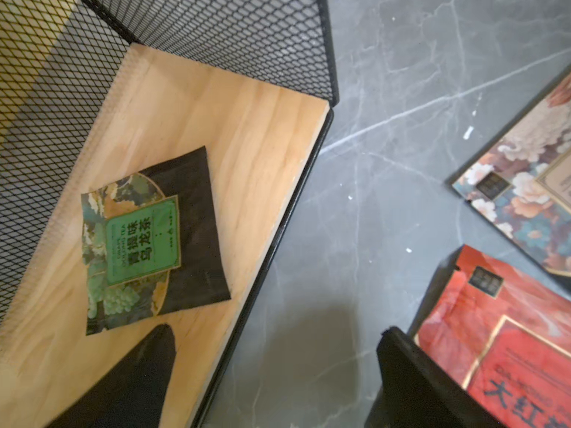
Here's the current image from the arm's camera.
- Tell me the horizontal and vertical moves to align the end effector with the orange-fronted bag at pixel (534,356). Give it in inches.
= 3.9 to the right, 0.2 down
